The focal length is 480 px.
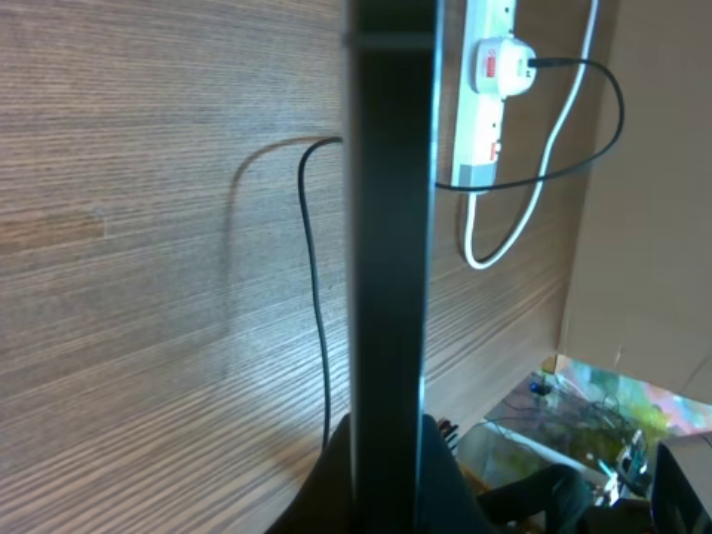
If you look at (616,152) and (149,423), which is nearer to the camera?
(149,423)

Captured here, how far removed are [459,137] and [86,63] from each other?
1.100 ft

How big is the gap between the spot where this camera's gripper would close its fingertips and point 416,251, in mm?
54

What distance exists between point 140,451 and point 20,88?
0.734 feet

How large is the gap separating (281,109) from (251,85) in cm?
2.6

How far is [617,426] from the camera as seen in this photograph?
7.095 feet

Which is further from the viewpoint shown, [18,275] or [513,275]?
[513,275]

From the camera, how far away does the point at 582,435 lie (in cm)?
222.8

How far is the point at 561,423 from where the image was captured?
2298 millimetres

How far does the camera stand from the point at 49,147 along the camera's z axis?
9.62 inches

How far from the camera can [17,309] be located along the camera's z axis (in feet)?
0.83

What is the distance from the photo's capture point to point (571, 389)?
2.33 meters

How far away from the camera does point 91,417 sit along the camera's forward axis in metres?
0.29

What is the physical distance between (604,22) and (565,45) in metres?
0.13

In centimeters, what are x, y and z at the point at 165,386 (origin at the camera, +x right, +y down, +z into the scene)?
(-12.4, 7.8, 32.4)

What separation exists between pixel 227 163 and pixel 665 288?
0.73 m

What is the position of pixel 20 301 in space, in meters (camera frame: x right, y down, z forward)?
(-0.169, 0.018, 0.253)

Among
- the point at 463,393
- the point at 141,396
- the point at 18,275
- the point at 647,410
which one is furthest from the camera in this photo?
the point at 647,410

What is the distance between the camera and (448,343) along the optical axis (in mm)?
587

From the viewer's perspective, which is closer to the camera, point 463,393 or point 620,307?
point 463,393

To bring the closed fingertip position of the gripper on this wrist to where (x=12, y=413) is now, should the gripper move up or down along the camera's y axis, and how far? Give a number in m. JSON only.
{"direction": "down", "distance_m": 0.043}

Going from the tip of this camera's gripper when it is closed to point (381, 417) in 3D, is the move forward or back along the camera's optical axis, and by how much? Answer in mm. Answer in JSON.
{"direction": "back", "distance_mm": 34}

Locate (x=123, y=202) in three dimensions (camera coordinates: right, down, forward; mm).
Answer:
(-128, -36, 276)

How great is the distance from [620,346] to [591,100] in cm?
42.6

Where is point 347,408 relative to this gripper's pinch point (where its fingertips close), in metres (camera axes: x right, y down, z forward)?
(-0.013, 0.105, 0.377)

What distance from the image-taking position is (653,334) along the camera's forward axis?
775 millimetres

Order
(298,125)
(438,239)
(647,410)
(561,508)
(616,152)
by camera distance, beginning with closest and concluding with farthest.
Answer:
1. (298,125)
2. (438,239)
3. (616,152)
4. (561,508)
5. (647,410)
